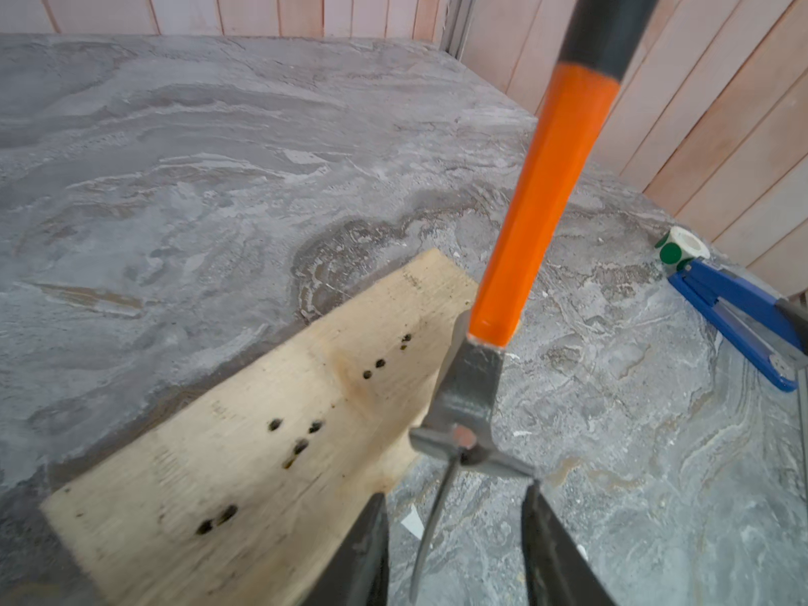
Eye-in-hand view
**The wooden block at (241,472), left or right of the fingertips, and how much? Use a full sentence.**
The horizontal offset in the image from the tool tip to the wooden block at (241,472) is 78 millimetres left.

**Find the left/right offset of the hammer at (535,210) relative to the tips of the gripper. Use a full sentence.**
In the left-right direction, the hammer at (535,210) is displaced from the claw by 21 millimetres right.

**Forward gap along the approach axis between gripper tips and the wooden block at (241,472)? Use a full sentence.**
The along-axis distance from the fingertips to the wooden block at (241,472) works out to 24 millimetres.

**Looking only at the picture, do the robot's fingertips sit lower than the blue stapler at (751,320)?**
Yes.

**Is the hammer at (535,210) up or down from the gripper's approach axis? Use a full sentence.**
In the end effector's frame, pointing straight at the hammer at (535,210) requires the gripper to move up.

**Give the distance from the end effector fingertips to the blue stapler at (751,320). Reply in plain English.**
Straight-line range from the fingertips to the blue stapler at (751,320): 398 millimetres.

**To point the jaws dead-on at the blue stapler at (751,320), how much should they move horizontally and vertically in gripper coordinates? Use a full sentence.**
To center the blue stapler at (751,320) on the tool axis, the gripper moves 305 millimetres right and 78 millimetres down.

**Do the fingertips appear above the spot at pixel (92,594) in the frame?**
Yes.

